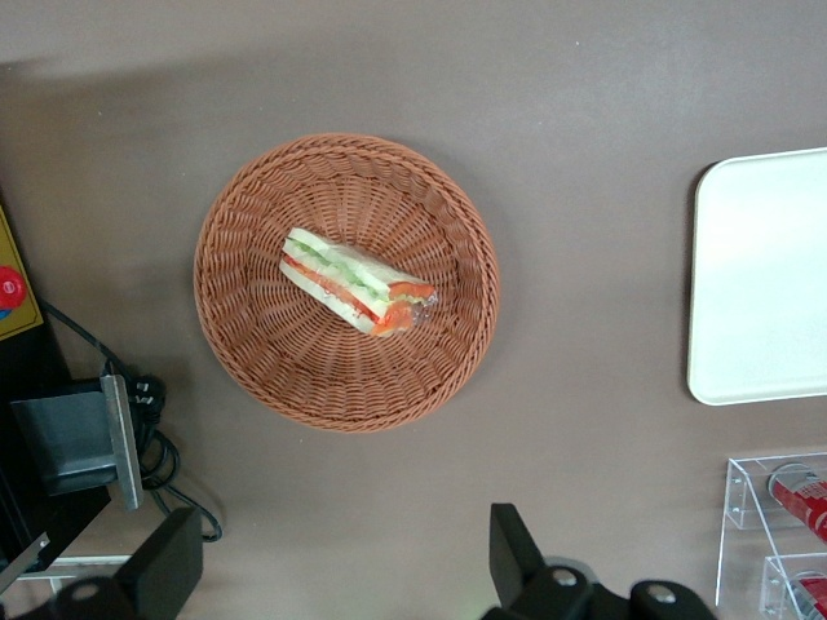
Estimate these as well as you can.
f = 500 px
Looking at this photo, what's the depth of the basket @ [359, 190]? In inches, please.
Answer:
Looks like 19.3 inches.
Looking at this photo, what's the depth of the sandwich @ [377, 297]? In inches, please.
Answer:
Looks like 17.8 inches.
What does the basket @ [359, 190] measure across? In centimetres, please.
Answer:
Maybe 28.7 centimetres.
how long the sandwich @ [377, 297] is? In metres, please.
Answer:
About 0.149 metres.
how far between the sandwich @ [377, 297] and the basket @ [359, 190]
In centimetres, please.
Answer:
Roughly 11.5 centimetres.
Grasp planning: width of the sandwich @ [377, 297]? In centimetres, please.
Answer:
Somewhere near 6.5 centimetres.
